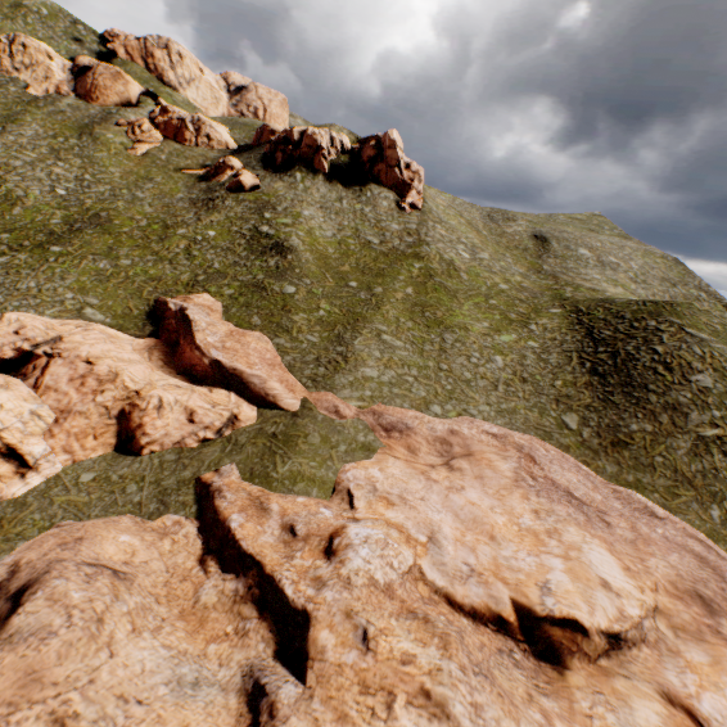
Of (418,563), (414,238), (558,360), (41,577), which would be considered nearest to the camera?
(41,577)

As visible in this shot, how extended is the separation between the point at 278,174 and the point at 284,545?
174 feet

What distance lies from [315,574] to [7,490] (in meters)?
17.8

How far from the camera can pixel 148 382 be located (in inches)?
1061

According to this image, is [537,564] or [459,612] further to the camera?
[537,564]

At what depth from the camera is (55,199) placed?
49243 millimetres

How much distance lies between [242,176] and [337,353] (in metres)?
34.3

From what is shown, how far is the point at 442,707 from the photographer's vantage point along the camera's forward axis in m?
11.9

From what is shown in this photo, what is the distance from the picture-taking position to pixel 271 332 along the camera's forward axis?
1371 inches

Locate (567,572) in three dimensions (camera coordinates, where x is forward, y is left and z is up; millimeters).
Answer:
(18362, -9220, -9406)

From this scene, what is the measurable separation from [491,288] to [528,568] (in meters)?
33.7

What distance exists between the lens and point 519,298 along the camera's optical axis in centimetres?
4498

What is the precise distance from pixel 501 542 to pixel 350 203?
4861 cm

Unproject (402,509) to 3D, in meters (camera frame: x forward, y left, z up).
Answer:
(20.97, -2.03, -7.43)

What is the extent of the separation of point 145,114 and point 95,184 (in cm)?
2540

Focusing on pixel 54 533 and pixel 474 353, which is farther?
pixel 474 353

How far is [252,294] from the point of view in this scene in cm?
3906

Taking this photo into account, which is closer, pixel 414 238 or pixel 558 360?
pixel 558 360

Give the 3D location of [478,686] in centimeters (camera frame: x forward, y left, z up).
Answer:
(1270, -359, -1003)

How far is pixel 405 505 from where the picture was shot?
69.5 feet

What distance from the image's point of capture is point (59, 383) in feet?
85.7

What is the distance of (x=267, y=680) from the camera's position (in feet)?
42.6

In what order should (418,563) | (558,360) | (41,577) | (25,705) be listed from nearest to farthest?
1. (25,705)
2. (41,577)
3. (418,563)
4. (558,360)
